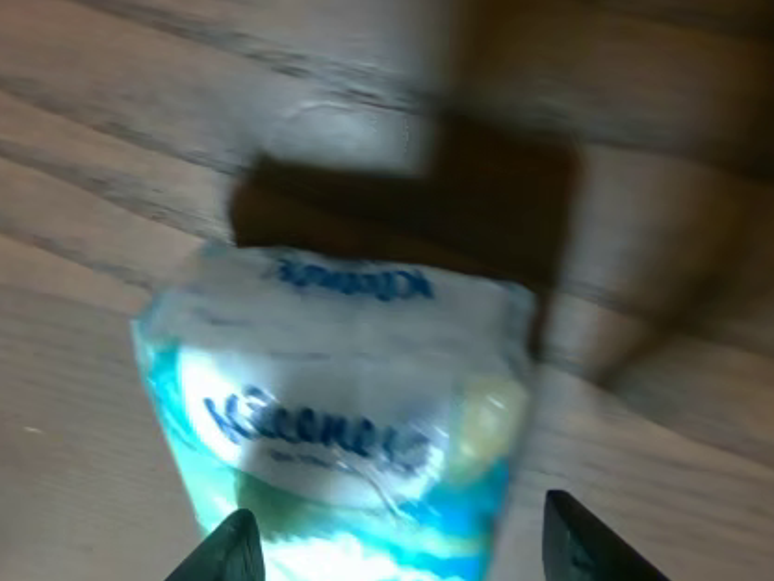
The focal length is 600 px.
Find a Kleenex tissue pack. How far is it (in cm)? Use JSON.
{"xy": [335, 368], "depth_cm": 7.7}
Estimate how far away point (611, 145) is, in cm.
7.5
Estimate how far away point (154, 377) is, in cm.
8.6
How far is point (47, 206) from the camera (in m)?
0.104
